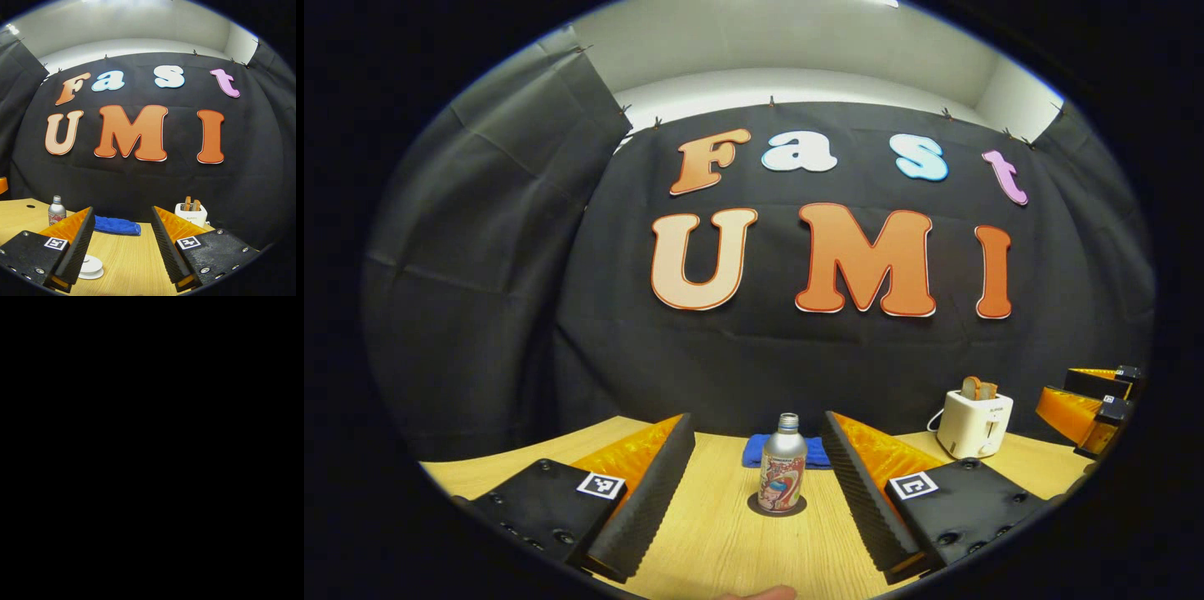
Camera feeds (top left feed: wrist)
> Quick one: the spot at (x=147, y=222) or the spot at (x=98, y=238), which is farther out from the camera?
My answer is the spot at (x=147, y=222).
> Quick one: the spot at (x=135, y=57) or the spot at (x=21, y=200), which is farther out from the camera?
My answer is the spot at (x=135, y=57).
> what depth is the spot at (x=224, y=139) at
Around 58.1 centimetres.
